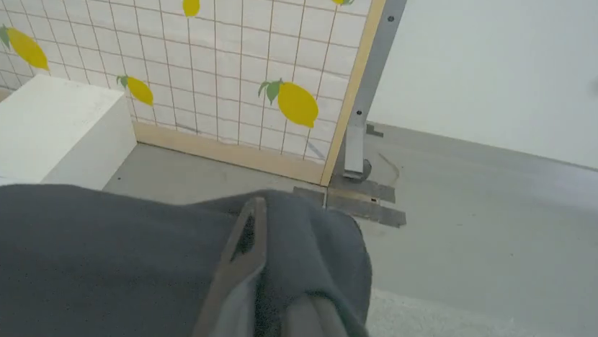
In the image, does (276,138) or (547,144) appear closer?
(276,138)

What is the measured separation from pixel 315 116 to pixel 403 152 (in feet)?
1.145

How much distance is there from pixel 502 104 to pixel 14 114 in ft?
3.339

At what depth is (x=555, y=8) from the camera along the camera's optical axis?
0.675 meters

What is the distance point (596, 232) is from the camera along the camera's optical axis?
0.854m

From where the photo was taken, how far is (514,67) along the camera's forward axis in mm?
761

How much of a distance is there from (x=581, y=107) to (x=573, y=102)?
23 mm

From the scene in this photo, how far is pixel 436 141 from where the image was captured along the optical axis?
0.917m

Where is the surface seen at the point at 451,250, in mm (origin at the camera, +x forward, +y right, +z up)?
(762, 309, -167)

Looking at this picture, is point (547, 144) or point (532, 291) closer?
point (532, 291)

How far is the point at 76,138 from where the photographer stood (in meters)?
0.616

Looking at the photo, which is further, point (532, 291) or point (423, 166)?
point (423, 166)

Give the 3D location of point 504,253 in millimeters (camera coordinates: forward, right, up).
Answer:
(777, 421, -176)

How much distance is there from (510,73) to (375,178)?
0.343 m

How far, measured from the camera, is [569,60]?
734 mm

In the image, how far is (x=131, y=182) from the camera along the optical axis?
759mm

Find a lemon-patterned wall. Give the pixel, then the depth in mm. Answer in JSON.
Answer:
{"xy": [154, 5], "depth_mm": 592}

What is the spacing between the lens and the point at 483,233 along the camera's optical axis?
2.647 ft
